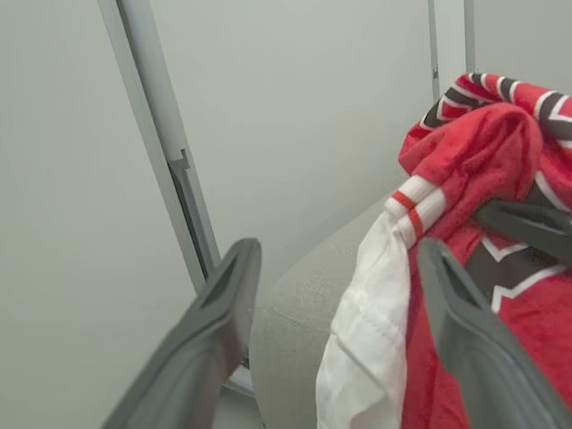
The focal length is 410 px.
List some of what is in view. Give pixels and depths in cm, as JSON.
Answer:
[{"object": "jersey", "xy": [521, 150], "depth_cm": 12.6}]

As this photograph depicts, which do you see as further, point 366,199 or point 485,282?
point 366,199

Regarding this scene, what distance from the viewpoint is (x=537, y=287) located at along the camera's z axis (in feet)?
0.386

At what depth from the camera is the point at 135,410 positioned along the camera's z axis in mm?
65

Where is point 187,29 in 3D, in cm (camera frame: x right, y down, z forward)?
(-15.6, -29.9, 70.0)

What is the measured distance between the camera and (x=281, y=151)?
0.888 meters

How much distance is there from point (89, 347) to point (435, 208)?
64.7cm

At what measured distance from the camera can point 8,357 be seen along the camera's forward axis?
1.887 ft

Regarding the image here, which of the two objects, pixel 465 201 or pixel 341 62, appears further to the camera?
pixel 341 62

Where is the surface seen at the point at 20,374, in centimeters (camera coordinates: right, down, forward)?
(-34.7, 21.2, 58.7)

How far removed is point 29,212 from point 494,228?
594mm

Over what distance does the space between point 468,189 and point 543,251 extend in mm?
32

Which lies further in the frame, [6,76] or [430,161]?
[6,76]

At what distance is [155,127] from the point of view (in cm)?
69.2

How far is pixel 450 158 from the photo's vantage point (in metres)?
0.134

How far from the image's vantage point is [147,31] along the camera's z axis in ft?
2.164

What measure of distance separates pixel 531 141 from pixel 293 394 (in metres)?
0.466

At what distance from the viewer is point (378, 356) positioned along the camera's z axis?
0.421ft
